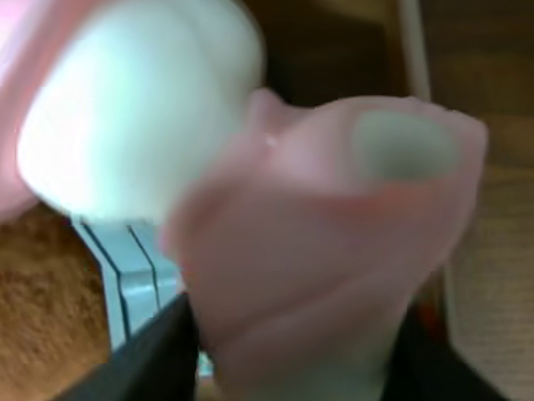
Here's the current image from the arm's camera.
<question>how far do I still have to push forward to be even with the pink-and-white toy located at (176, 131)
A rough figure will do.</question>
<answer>1 centimetre</answer>
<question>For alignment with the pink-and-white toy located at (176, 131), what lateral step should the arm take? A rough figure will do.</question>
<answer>left: 2 centimetres</answer>
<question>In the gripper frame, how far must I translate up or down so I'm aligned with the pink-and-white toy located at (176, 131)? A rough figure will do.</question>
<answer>up: 4 centimetres</answer>
